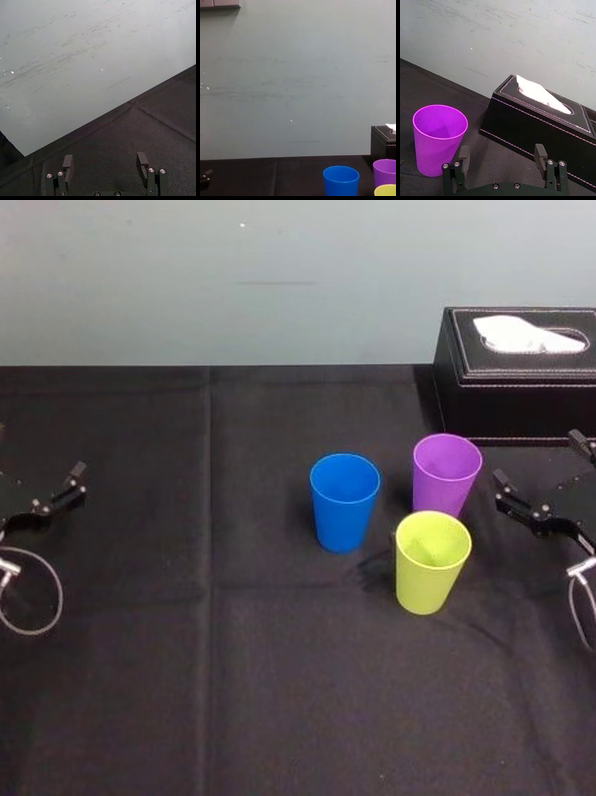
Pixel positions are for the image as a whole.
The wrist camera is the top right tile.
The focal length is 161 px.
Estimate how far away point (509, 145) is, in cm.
30.0
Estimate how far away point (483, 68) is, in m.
0.695
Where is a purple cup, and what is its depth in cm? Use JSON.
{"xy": [440, 139], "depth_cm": 16.7}
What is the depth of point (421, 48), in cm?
76.3
